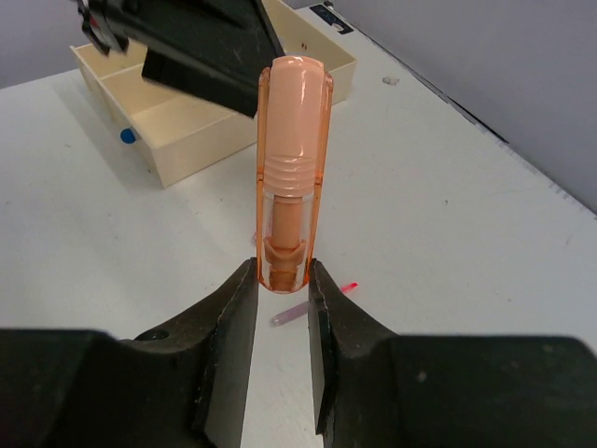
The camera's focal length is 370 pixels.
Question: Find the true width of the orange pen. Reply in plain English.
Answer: roughly 2.5 centimeters

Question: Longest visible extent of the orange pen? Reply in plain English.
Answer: It comes to about 8.5 centimeters.

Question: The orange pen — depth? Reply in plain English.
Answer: About 12.4 centimeters.

